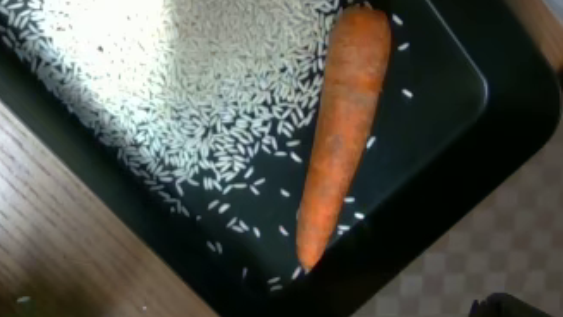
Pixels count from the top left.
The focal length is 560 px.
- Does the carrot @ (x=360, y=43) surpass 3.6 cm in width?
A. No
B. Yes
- A
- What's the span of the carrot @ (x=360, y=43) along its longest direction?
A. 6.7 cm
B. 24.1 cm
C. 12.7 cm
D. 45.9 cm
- C
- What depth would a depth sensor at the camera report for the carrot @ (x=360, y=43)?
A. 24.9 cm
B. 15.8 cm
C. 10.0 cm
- A
